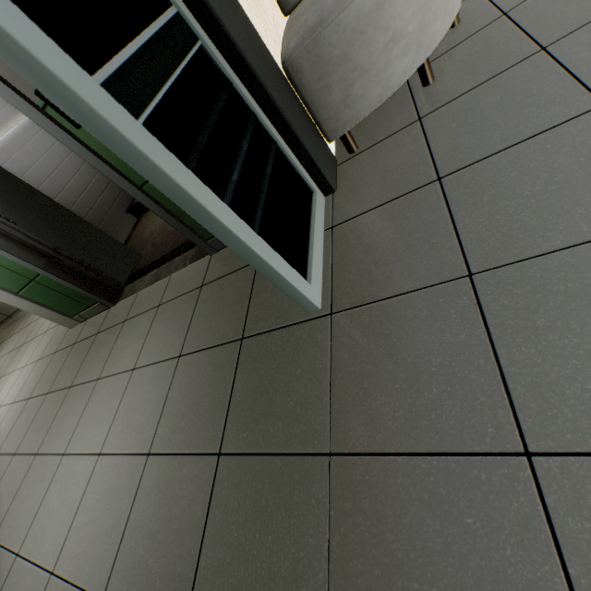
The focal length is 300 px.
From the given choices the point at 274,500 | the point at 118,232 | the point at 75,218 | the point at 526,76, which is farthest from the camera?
the point at 118,232

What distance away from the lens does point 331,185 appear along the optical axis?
158 cm

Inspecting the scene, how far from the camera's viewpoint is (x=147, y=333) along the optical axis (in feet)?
6.93

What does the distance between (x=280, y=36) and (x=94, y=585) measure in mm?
2750

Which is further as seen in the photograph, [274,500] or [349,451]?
[274,500]

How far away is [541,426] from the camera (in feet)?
2.15

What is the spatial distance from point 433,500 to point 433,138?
1409 millimetres

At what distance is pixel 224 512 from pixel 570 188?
1.51 meters

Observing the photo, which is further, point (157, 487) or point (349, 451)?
point (157, 487)

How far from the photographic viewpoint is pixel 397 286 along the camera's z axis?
1.06 m

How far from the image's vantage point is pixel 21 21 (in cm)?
56

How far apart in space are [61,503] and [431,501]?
2.01 meters

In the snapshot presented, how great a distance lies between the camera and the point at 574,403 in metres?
0.64

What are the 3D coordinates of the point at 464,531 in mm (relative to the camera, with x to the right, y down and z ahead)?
(370, 515, 645)

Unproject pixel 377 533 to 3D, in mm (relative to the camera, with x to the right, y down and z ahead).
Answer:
(203, 591, 735)

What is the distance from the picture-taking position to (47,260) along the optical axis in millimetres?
2496

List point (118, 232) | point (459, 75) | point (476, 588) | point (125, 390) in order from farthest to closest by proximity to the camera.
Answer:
point (118, 232)
point (125, 390)
point (459, 75)
point (476, 588)

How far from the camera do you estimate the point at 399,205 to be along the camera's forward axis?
4.16 feet

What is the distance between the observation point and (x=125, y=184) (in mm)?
1681

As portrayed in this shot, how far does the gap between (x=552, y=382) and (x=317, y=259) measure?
89 cm

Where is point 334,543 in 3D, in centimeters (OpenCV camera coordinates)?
(10, 65, 78)

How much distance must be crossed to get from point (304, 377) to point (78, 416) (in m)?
1.93
